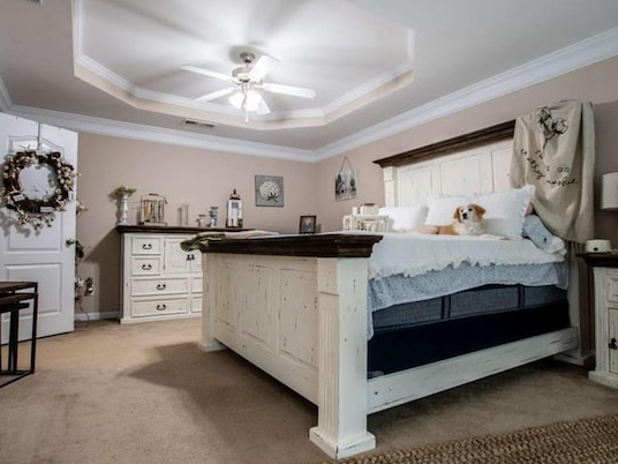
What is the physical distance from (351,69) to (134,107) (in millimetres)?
2344

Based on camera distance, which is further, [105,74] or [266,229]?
[266,229]

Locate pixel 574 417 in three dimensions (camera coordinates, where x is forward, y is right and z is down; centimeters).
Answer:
(177, 127, 88)

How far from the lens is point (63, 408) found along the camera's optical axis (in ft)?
6.13

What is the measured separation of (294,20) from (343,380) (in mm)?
2506

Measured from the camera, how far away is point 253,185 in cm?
552

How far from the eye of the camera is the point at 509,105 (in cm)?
330

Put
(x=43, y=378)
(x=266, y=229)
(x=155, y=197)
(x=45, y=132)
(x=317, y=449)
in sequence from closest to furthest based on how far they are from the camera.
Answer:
1. (x=317, y=449)
2. (x=43, y=378)
3. (x=45, y=132)
4. (x=155, y=197)
5. (x=266, y=229)

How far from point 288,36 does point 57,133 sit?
2437mm

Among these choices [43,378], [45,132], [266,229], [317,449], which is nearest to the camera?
[317,449]

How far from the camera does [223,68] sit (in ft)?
11.5

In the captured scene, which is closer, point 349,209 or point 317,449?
point 317,449

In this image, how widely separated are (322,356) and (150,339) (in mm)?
2349

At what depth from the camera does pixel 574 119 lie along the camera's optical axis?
266cm

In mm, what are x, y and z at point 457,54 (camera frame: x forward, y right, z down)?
(2966, 1177, -1404)

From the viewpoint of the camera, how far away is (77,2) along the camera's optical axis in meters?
2.52

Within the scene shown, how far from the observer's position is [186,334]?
3.50 m

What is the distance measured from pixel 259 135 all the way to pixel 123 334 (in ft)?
9.75

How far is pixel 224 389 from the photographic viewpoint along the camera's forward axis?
2090 millimetres

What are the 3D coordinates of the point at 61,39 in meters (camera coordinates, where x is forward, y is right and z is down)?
(2.74, -1.81, -1.40)

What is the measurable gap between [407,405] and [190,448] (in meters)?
1.06

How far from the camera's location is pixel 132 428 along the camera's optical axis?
164 centimetres
